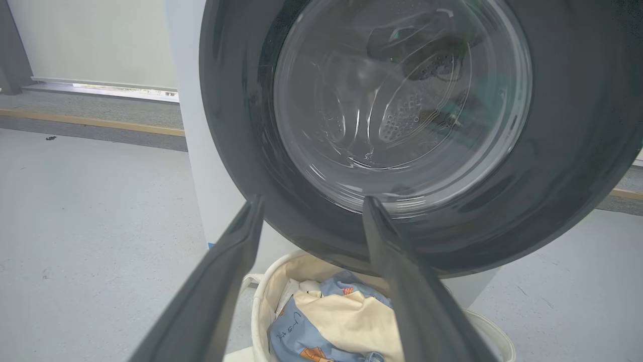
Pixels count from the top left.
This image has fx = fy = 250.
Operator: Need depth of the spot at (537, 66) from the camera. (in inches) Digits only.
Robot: 10.1
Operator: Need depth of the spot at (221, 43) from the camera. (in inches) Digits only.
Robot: 11.4
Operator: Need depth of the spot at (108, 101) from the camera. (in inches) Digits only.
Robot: 48.4
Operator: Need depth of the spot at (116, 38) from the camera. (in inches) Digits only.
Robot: 45.3
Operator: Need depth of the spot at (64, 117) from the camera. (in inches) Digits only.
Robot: 45.7
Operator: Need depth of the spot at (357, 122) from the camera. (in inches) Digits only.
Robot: 14.8
